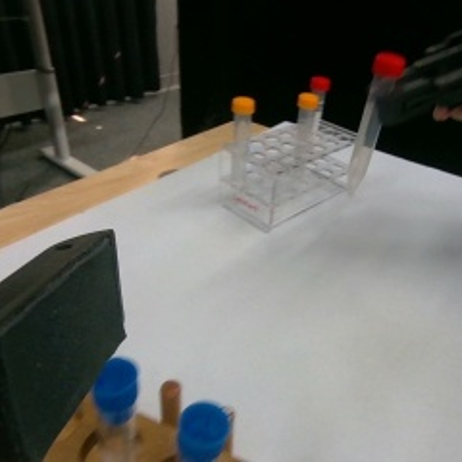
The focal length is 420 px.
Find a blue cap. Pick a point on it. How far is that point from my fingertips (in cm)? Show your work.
Where the fingertips would meet: at (318, 259), depth: about 11.4 cm
Blue cap: at (205, 426), depth: about 13.3 cm
Forward = object depth - fingertip depth = 13.3 - 11.4 = 1.9 cm
Right of the fingertips: about -3.5 cm
Down from the fingertips: about 5.5 cm
Straight-line distance = sqrt(forward^2 + right^2 + down^2) = sqrt(1.9^2 + (-3.5)^2 + 5.5^2) = 6.8 cm
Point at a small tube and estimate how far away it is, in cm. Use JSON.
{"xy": [389, 62], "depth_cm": 29.9}
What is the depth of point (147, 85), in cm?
262.6
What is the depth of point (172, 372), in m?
0.290
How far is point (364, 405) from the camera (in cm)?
28.4
